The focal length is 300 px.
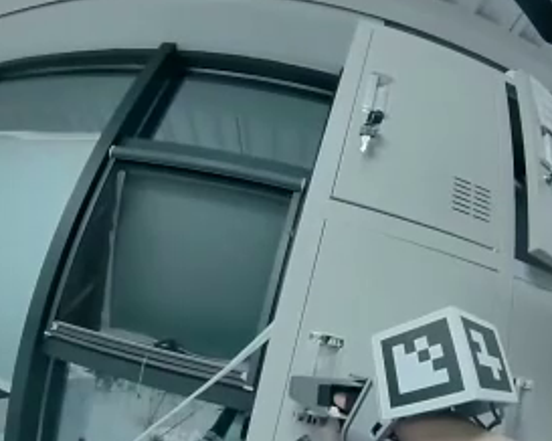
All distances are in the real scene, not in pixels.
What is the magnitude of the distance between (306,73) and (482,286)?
4.837 feet

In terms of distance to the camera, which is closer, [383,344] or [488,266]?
[383,344]

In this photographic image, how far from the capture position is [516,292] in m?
0.35

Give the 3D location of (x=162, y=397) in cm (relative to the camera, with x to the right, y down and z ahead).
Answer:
(-53.2, 74.6, 117.2)

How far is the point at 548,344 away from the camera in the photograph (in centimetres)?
31.6

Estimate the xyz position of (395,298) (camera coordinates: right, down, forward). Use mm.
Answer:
(148, 91, 350)

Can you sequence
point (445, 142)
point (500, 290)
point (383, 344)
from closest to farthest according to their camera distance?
point (383, 344) → point (500, 290) → point (445, 142)

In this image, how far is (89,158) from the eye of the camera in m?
1.30

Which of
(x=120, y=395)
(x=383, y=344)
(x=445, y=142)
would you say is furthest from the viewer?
(x=120, y=395)

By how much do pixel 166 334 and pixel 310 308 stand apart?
1025 millimetres

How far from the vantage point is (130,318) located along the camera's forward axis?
3.976ft

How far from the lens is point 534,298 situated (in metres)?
0.35

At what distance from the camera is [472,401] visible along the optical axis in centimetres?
12.7

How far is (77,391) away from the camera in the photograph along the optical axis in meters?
1.12

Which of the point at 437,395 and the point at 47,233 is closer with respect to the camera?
the point at 437,395

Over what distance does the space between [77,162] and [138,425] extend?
1282 mm

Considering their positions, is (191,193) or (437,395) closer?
(437,395)

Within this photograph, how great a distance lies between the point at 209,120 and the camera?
5.262ft

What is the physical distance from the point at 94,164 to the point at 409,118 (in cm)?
126.1

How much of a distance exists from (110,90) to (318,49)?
3.839ft

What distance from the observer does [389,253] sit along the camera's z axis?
1.240 feet

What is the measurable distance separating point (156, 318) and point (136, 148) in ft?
2.38

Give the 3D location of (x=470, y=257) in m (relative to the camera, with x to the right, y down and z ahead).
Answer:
(0.269, 0.038, 0.377)
